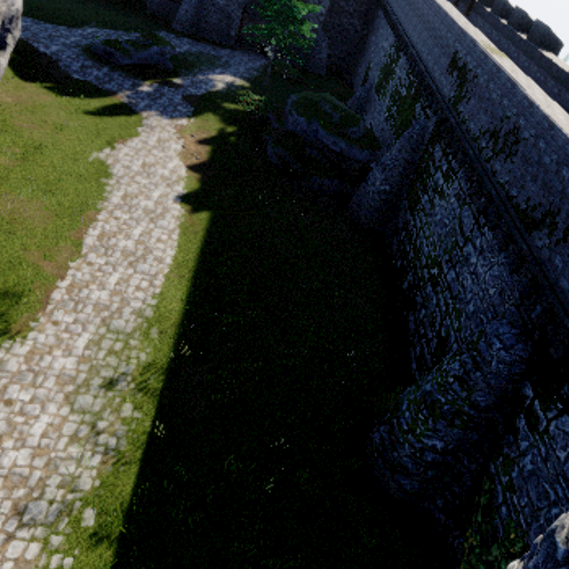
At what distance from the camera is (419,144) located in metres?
22.6

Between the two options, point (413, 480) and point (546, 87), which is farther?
point (546, 87)

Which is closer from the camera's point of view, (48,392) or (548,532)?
(548,532)

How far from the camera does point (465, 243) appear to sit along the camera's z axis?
16592mm

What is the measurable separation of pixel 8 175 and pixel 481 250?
56.6ft

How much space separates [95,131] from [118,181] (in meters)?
4.40

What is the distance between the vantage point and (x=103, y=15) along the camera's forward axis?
122 feet

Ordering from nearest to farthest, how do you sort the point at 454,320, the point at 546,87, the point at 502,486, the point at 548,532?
the point at 548,532 → the point at 502,486 → the point at 454,320 → the point at 546,87

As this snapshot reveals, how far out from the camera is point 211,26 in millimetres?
39995

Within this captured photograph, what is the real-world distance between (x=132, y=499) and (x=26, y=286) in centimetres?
763

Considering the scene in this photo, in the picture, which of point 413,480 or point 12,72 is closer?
point 413,480

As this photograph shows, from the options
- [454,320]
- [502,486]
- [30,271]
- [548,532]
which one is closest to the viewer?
[548,532]

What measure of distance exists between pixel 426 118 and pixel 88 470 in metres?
18.5

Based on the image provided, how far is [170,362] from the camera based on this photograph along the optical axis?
16697 millimetres

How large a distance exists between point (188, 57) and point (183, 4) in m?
6.83

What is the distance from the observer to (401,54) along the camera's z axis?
2936 centimetres

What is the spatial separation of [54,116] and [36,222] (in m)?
8.15

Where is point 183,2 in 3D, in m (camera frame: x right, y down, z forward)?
(-7.77, -21.97, 39.21)

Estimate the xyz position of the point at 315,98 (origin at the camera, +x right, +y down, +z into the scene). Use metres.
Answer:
(1.90, -11.14, 29.90)

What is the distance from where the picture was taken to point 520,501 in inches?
464

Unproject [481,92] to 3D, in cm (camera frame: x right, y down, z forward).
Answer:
(669, -651, 1619)

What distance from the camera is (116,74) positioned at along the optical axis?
3033 cm

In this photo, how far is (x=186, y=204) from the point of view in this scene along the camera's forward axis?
23.0 metres
